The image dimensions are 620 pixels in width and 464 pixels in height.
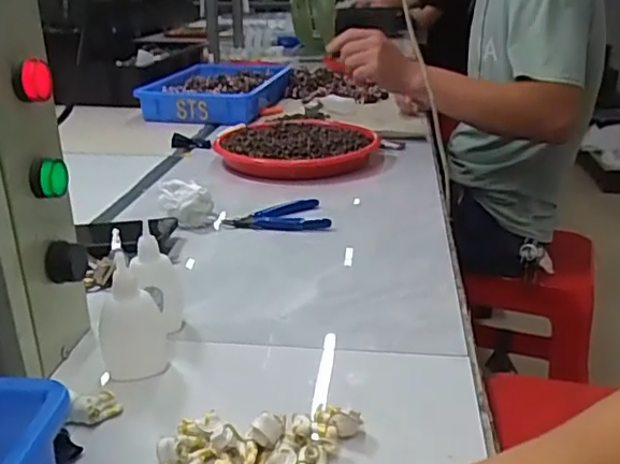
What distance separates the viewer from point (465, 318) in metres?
0.550

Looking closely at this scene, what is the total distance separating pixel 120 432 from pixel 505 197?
0.980 meters

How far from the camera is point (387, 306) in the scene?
557 millimetres

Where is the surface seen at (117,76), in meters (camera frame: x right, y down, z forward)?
(-0.449, -0.362, 1.448)

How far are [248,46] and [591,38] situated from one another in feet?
5.060

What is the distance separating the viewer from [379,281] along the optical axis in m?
0.607

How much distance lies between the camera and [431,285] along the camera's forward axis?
596 millimetres

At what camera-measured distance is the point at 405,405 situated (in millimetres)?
424

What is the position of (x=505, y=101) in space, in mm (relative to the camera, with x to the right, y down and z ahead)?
(310, -207, 988)

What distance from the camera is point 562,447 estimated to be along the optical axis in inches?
10.93

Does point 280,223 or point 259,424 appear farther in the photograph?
point 280,223

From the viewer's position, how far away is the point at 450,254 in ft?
2.238

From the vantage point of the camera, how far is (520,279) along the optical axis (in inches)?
50.27

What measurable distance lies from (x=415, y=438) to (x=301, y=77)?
1.303 metres

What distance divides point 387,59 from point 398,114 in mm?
369

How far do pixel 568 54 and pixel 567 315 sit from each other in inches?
21.06

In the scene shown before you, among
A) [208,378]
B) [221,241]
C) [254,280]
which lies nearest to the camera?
[208,378]

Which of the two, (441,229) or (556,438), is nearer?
(556,438)

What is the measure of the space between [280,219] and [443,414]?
36.4 cm

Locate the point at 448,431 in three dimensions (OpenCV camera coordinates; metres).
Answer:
(0.089, 0.128, 0.400)

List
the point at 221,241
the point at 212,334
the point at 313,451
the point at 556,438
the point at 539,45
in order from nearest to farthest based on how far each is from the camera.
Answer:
1. the point at 556,438
2. the point at 313,451
3. the point at 212,334
4. the point at 221,241
5. the point at 539,45

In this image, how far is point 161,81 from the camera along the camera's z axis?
4.698ft

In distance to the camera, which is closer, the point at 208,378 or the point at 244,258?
the point at 208,378
